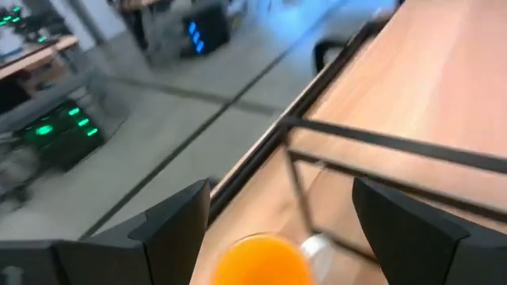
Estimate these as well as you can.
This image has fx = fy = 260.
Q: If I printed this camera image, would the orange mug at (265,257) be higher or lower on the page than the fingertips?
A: Lower
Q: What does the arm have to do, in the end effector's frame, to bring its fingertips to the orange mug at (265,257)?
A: Left 0.2 centimetres; down 10.9 centimetres; forward 7.5 centimetres
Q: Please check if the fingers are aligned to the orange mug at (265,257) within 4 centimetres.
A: Nope
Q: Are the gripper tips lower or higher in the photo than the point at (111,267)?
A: Higher
